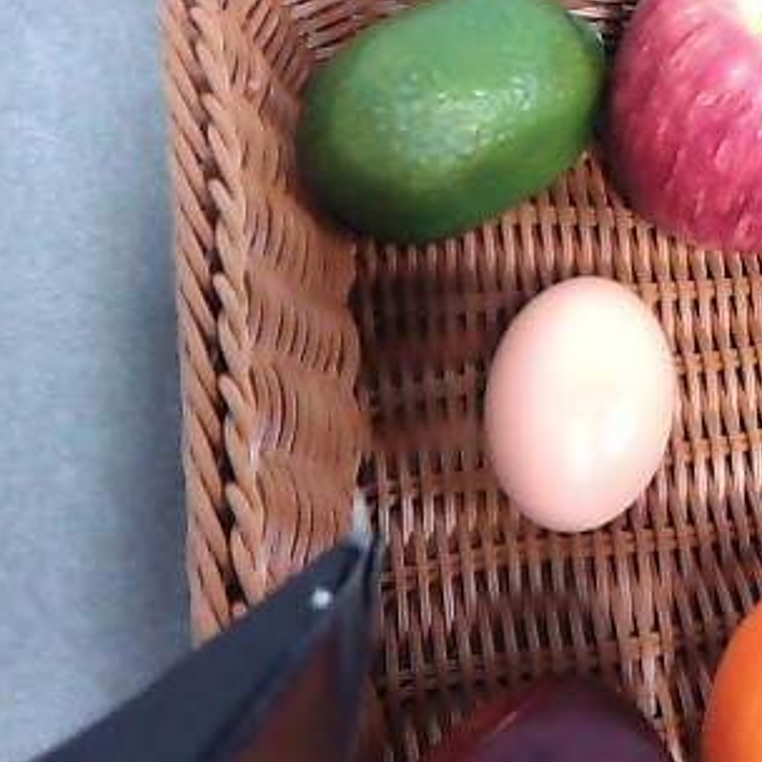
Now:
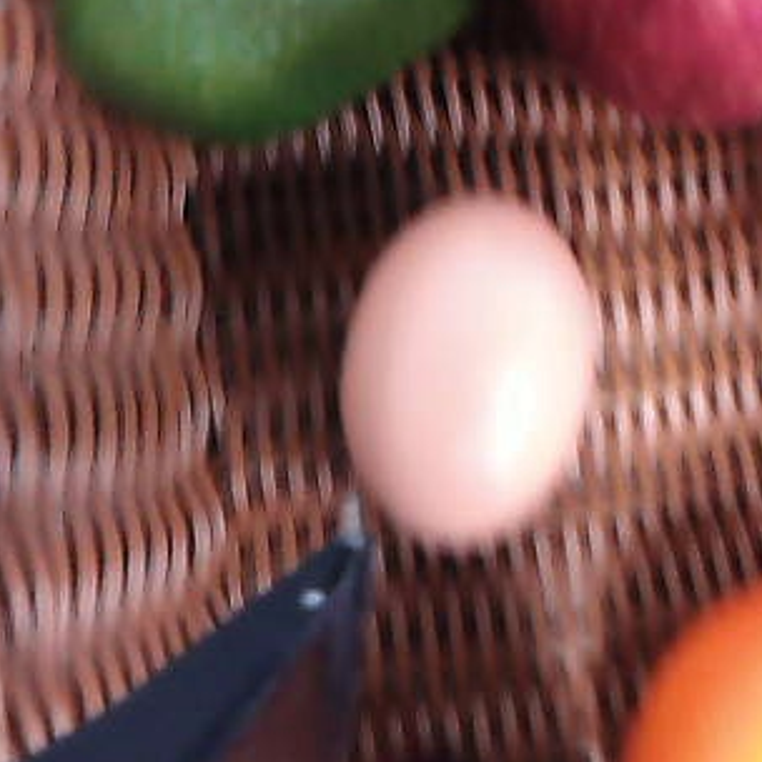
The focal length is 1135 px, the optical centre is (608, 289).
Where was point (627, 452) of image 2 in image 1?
[686, 499]
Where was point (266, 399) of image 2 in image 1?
[407, 448]
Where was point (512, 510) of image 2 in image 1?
[621, 500]
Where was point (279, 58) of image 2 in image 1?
[464, 163]
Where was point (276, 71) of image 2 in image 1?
[460, 173]
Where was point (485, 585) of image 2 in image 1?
[576, 601]
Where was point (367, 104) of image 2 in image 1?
[483, 234]
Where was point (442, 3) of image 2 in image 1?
[566, 145]
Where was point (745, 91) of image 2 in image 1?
out of view
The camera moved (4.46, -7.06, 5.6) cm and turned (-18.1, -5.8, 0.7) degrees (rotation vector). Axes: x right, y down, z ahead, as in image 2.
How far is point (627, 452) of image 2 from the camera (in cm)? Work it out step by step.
Same point in image 1: (686, 499)
Lens distortion: small
With the camera's turn undone = (686, 499) rotated by (18.1, 5.8, -0.7) degrees = (803, 136)
Shift in y = 136 - 452 = -316 px
Pixels from centre = 136 - 289 = -153 px
Depth = (focal length * move down - pixels from centre * move ahead) / shift = (1135 * (-7.06) - (-153) * 5.6) / (-316) = (-8013.1 - (-856.8)) / (-316) = -7156.3 / (-316) = 22.6 cm
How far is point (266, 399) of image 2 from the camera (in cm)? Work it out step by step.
Same point in image 1: (407, 448)
Lens distortion: small
With the camera's turn undone = (407, 448) rotated by (18.1, 5.8, -0.7) degrees = (524, 88)
Shift in y = 88 - 399 = -311 px
Pixels from centre = 88 - 289 = -201 px
Depth = (focal length * move down - pixels from centre * move ahead) / shift = (1135 * (-7.06) - (-201) * 5.6) / (-311) = (-8013.1 - (-1125.6)) / (-311) = -6887.5 / (-311) = 22.1 cm
